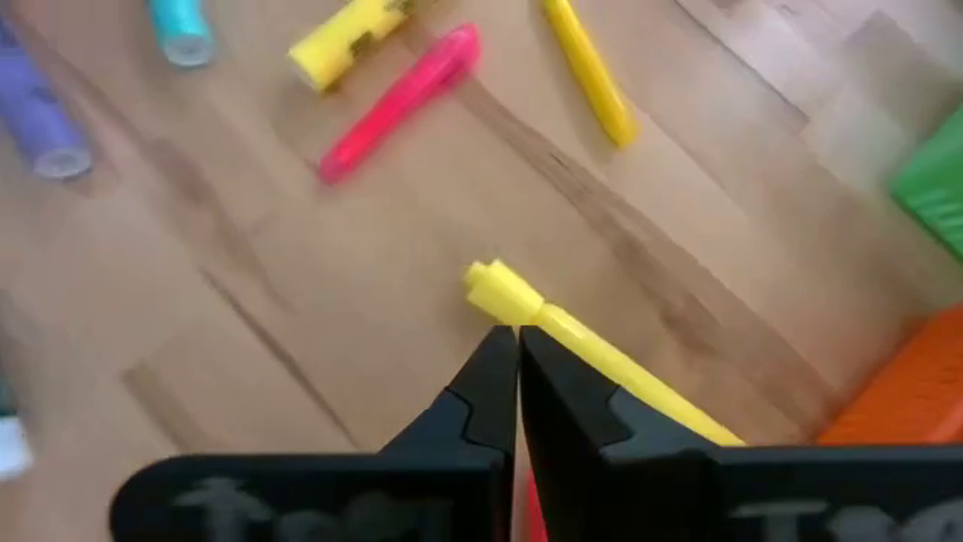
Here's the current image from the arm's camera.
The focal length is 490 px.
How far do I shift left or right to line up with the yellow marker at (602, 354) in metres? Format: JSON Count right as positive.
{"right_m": 0.032}
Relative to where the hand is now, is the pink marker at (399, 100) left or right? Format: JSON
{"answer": "left"}
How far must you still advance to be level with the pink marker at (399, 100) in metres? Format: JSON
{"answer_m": 0.105}
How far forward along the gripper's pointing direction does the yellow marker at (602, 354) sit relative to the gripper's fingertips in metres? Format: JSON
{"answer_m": 0.052}
